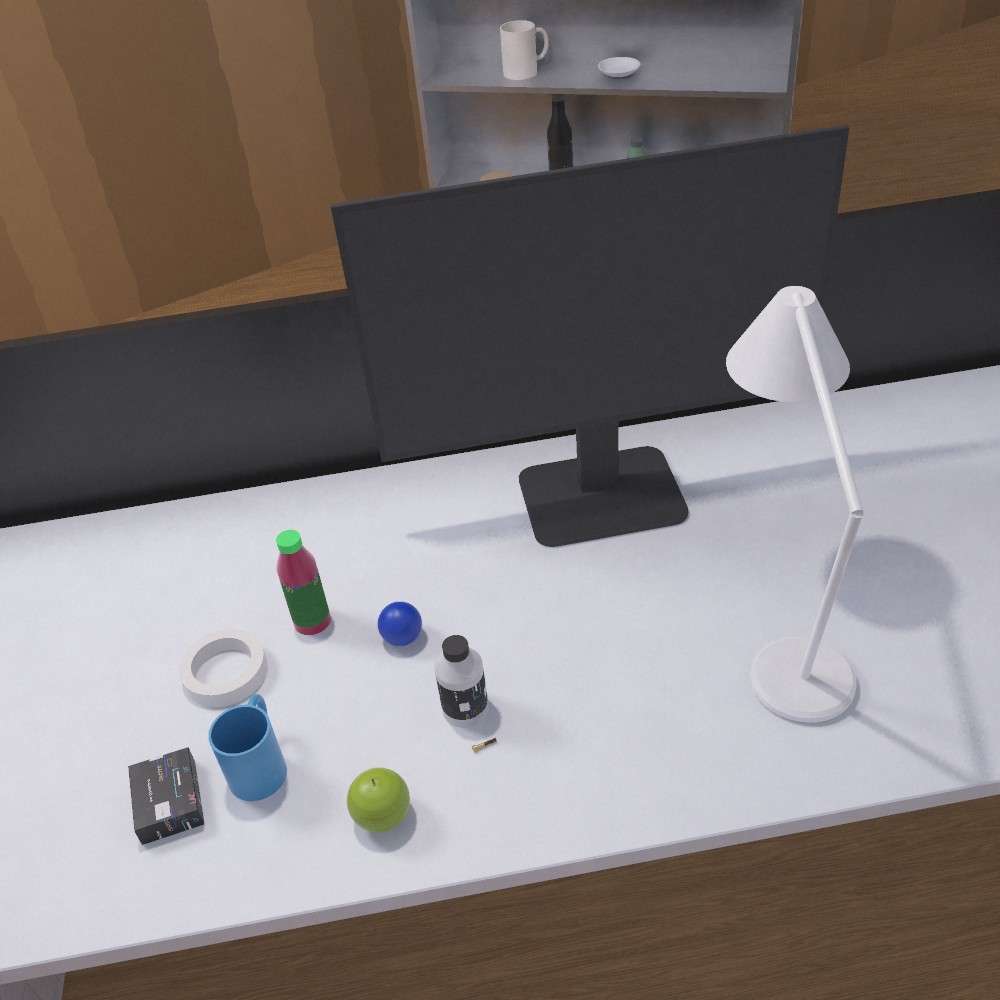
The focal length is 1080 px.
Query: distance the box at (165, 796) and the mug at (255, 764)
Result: 0.1 meters
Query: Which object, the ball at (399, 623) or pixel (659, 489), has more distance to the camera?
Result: Pixel (659, 489)
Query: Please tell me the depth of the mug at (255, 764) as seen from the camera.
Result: 1.2 meters
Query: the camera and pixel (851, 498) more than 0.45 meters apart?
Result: Yes
